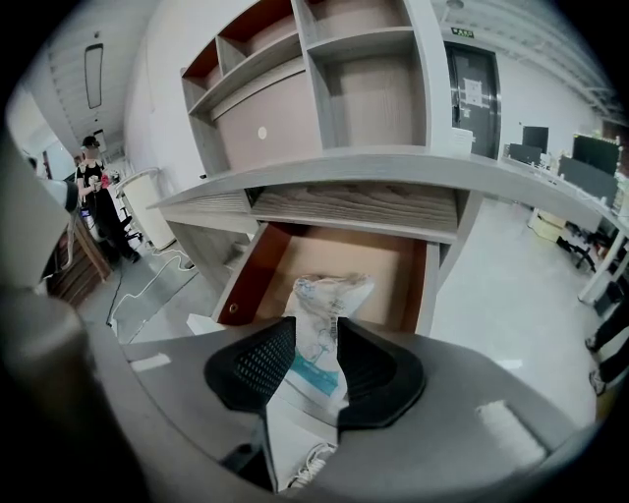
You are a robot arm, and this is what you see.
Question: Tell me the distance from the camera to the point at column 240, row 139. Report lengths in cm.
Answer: 54.1

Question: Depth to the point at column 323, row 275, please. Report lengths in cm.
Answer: 18.5

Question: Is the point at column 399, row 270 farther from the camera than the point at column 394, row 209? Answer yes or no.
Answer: Yes.

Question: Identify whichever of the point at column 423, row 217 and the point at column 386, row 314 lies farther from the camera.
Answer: point at column 386, row 314

